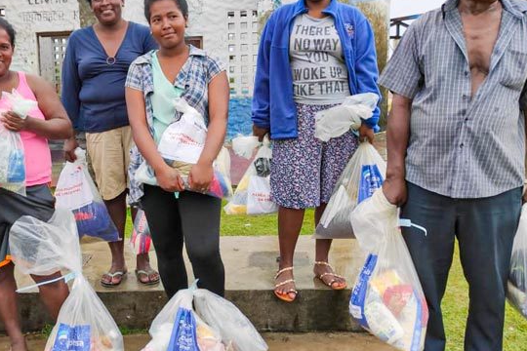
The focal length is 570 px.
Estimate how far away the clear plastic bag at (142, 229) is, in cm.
313.3
